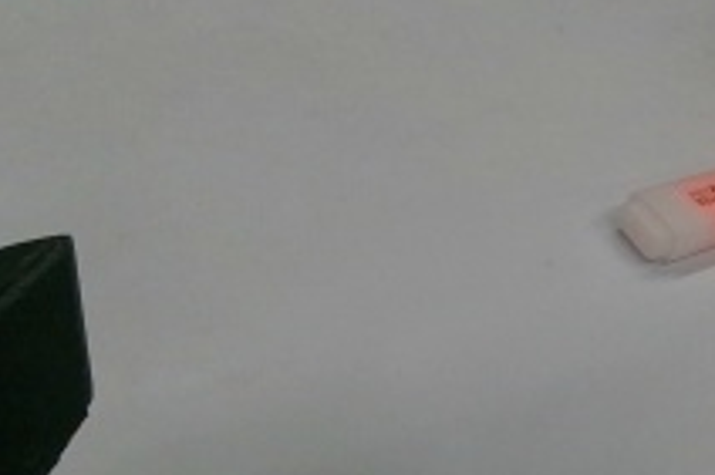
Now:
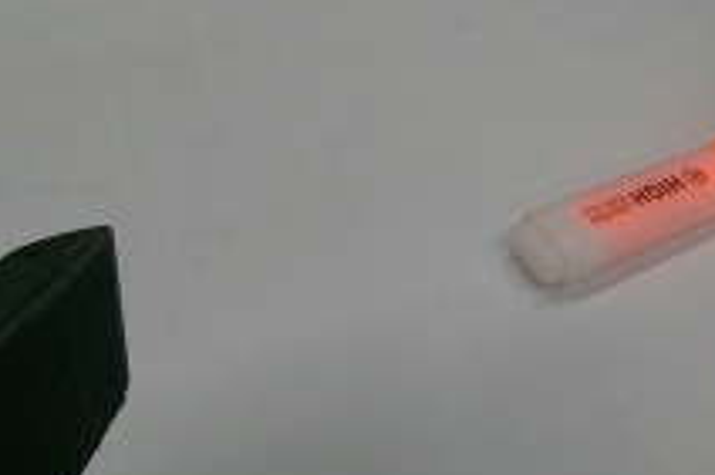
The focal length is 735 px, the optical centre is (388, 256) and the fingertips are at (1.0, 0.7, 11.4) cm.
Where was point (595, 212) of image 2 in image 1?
[699, 196]
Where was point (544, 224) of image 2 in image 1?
[651, 203]
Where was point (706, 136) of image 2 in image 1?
out of view
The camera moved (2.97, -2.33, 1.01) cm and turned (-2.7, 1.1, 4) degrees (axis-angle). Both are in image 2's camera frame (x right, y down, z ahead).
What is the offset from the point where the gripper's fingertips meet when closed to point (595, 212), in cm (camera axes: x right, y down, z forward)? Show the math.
Match in image 1: (699, 196)
Lens distortion: small
With the camera's turn undone = (699, 196) rotated by (2.7, -1.1, -4) degrees = (678, 141)
Shift in x = 678 - 595 = 83 px
Pixels from centre = 678 - 388 = 290 px
Depth = (focal length × move right - pixels from centre × move ahead) / shift = (735 × 2.97 - 290 × 1.01) / 83 = (2182.95 - 292.9) / 83 = 1890.05 / 83 = 22.8 cm
Right of the camera = (x - centre x) × depth / focal length = (595 - 388) × 22.8 / 735 = 6.4 cm
Down from the camera = (y - centre y) × depth / focal length = (212 - 256) × 22.8 / 735 = -1.4 cm
Offset = (right, down, depth) - fingertips = (6.4, -1.4, 22.8) - (1.0, 0.7, 11.4) = (5.4, -2.1, 11.4) cm
Would closing now pinch that exact spot? no
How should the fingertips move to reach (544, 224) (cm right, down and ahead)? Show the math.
Match in image 1: (651, 203)
Lens distortion: small
With the camera's turn undone = (651, 203) rotated by (2.7, -1.1, -4) degrees = (631, 151)
Shift in x = 631 - 544 = 87 px
Pixels from centre = 631 - 388 = 243 px
Depth = (focal length × move right - pixels from centre × move ahead) / shift = (735 × 2.97 - 243 × 1.01) / 87 = (2182.95 - 245.43) / 87 = 1937.52 / 87 = 22.3 cm
Right of the camera = (x - centre x) × depth / focal length = (544 - 388) × 22.3 / 735 = 4.7 cm
Down from the camera = (y - centre y) × depth / focal length = (224 - 256) × 22.3 / 735 = -1.0 cm
Offset = (right, down, depth) - fingertips = (4.7, -1.0, 22.3) - (1.0, 0.7, 11.4) = (3.7, -1.7, 10.9) cm
Would closing now pinch that exact spot? no
